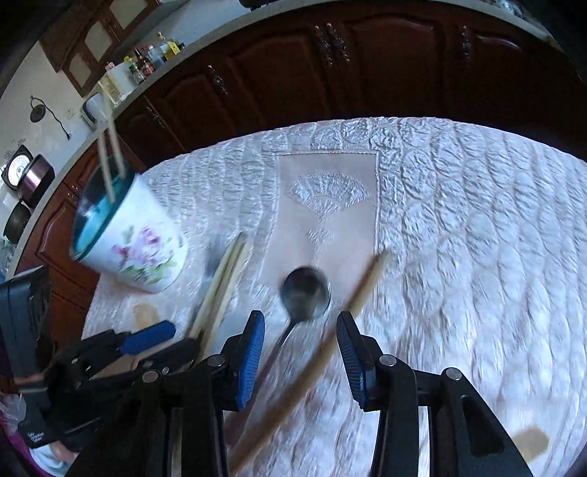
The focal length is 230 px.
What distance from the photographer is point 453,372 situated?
6.2 centimetres

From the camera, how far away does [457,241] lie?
5.58 inches

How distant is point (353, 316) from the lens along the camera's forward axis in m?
0.150

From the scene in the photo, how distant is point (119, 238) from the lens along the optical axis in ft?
0.517

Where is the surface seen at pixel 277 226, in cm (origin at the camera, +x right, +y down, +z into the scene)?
(-1.7, -3.2, 20.9)

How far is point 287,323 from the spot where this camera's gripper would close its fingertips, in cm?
3.7

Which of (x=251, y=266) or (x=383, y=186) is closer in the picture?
(x=383, y=186)

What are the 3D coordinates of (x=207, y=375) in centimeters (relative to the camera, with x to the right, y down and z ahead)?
(-3.1, 4.0, 6.8)

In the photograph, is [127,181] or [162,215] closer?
[127,181]

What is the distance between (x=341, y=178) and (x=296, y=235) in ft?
0.216

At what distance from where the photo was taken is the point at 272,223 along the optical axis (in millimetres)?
212

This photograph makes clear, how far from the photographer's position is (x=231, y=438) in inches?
5.08

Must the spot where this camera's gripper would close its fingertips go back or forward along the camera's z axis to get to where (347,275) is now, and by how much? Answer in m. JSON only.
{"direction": "forward", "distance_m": 0.037}

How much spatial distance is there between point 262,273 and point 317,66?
69.6cm

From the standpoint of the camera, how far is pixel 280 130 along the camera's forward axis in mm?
214

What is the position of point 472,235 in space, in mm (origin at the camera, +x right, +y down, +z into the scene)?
(139, -20, 137)

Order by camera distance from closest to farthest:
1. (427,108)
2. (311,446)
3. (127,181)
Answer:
(311,446)
(127,181)
(427,108)

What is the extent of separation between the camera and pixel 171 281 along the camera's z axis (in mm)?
235

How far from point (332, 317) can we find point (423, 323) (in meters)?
0.065

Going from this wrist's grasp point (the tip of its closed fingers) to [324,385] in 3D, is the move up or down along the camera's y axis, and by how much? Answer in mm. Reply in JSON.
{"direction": "down", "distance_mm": 46}

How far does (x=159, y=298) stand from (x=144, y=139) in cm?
113.6

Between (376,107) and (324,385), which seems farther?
(376,107)

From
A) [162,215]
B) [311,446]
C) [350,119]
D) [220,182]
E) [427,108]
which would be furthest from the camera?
[427,108]

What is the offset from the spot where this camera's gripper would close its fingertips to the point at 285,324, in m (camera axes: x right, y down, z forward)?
(-0.009, 0.011, 0.035)

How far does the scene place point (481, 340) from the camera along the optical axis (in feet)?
0.351

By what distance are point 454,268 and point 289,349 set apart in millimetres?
135

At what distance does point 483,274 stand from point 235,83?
0.871 meters
